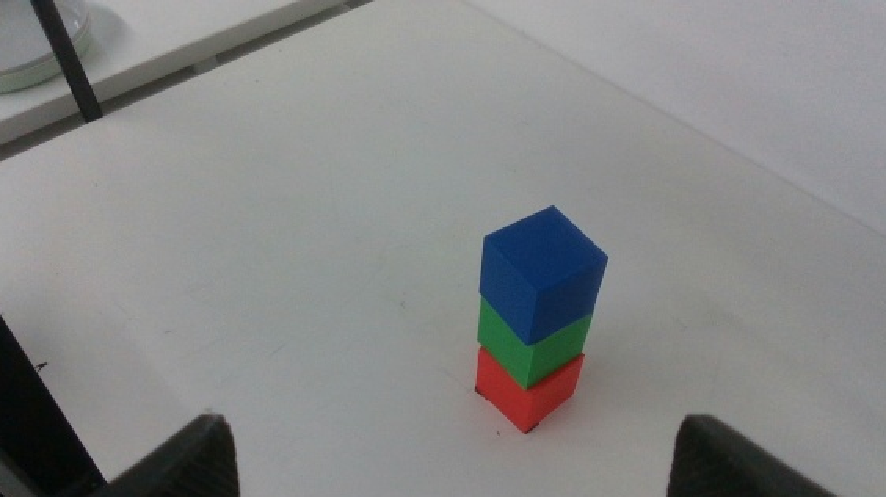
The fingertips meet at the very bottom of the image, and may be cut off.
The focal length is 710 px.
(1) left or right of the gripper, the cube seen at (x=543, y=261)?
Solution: Looks like right.
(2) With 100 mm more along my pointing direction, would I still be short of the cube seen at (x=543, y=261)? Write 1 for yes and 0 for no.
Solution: 1
